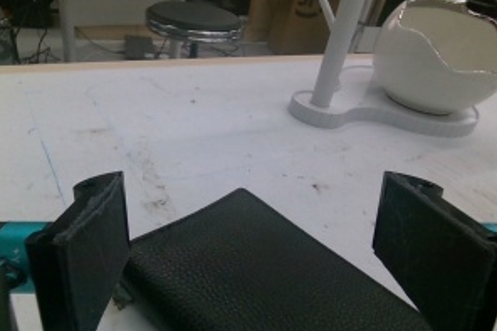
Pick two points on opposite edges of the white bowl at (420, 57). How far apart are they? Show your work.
True size ~ 12.7 cm
Edges: (384, 22), (493, 92)
Size in pixels = sqrt((493 - 384)**2 + (92 - 22)**2) = 130 px
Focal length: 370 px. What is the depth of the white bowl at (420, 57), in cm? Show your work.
Distance = focal length * true size / size in pixels = 370 * 12.7 / 130 = 36.1 cm
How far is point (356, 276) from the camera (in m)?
0.182
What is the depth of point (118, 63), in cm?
41.2
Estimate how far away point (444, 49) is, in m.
0.409
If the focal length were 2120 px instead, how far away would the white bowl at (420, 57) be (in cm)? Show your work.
Distance = focal length * true size / size in pixels = 2120 * 12.7 / 130 = 207.1 cm
